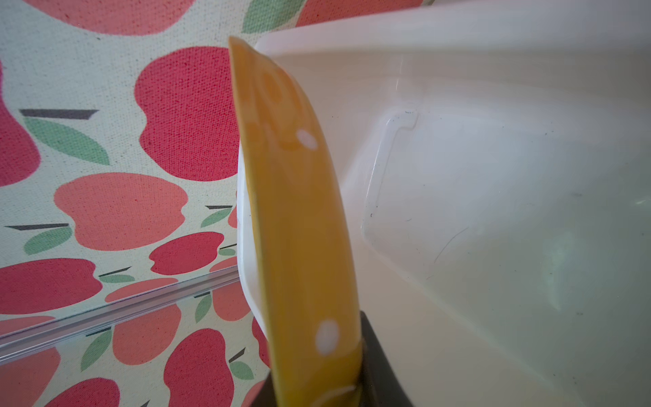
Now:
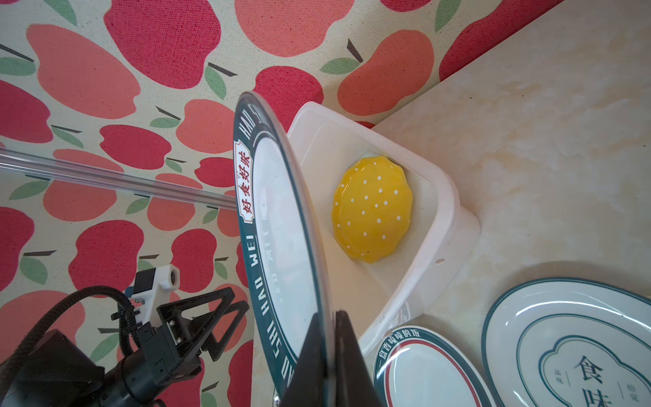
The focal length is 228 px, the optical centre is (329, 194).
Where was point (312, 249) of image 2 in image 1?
moved
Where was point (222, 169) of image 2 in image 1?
[186, 250]
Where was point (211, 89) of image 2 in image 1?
[72, 157]
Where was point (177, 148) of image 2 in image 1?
[101, 258]
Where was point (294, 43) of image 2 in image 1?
out of view
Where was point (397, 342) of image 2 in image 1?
out of view
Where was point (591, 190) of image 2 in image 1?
out of view
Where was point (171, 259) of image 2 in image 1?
[169, 398]
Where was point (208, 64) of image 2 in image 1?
[21, 114]
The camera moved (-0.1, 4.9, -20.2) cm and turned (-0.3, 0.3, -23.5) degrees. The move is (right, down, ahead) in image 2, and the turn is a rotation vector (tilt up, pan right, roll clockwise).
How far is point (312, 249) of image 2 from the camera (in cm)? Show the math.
Match in image 1: it moved, so can't triangulate
Depth ~ 7.7 cm
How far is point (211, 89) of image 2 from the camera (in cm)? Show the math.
Match in image 1: (72, 157)
Lens distortion: small
Without the rotation = (72, 157) rotated by (0.3, -0.3, 23.5) degrees = (105, 55)
Parallax in x = 105 - 211 = -106 px
Pixels from centre = 105 - 329 = -224 px
Depth = (focal length * move right - pixels from centre * move ahead) / parallax = (228 * (-0.1) - (-224) * (-20.2)) / (-106) = (-22.8 - 4524.8) / (-106) = -4547.6 / (-106) = 42.9 cm
